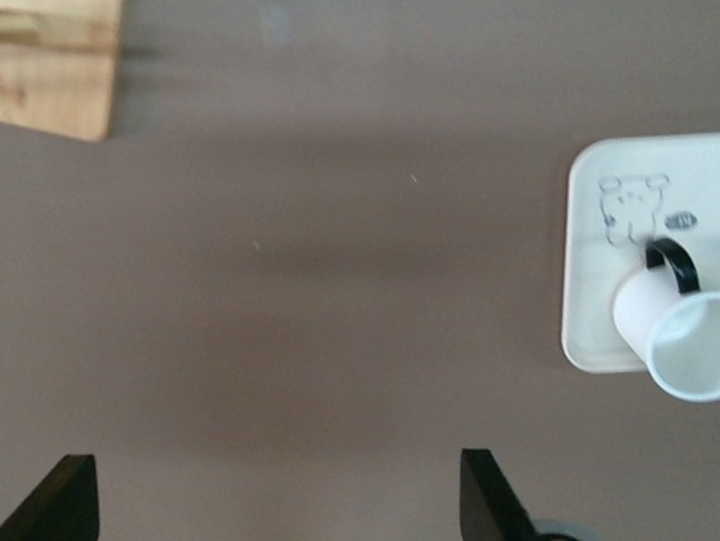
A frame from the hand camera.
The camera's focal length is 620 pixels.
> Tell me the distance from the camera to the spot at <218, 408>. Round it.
about 61 cm
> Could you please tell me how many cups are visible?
There is one cup visible.
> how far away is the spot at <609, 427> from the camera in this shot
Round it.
about 63 cm
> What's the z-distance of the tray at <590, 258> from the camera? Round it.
about 57 cm
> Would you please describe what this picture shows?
A view from above of a brownish-grey surface with a white cup lying on a white tray at the right, part of a wooden object at the top left, and dark gripper fingers at the bottom edge.
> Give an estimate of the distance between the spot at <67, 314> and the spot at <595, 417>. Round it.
about 52 cm
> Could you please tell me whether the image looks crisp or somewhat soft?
The image looks somewhat soft and slightly blurry.
